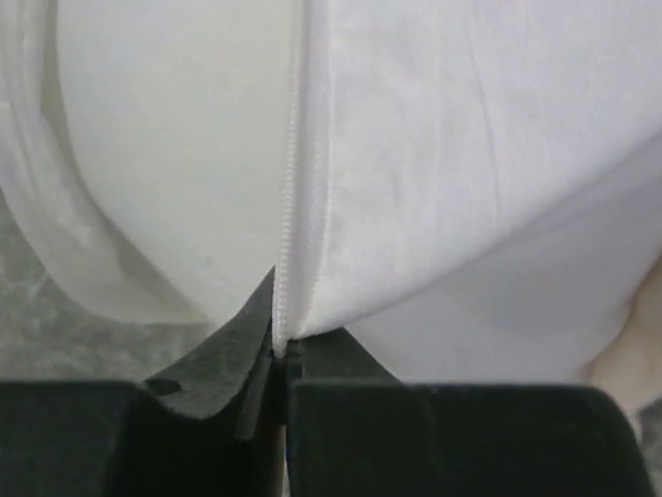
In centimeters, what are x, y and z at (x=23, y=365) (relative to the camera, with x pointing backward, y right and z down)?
(-44.8, -23.7, 9.0)

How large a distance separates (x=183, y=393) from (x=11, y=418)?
4.0cm

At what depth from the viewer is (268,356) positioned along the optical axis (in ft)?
0.297

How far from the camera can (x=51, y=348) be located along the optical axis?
0.438 meters

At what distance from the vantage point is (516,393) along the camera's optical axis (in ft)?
0.116

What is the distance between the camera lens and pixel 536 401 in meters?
0.035

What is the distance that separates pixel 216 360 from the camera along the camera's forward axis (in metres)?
0.087

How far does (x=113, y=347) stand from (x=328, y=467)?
0.418 meters

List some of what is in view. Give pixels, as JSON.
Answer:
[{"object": "plump plain white pillow", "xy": [170, 121]}]

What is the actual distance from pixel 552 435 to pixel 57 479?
0.027 m

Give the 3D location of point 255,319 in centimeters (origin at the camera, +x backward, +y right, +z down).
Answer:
(-10.6, -1.4, 1.3)

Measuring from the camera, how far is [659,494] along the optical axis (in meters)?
0.292

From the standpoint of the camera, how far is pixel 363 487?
3.1 centimetres

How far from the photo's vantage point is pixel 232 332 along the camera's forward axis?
0.099 m
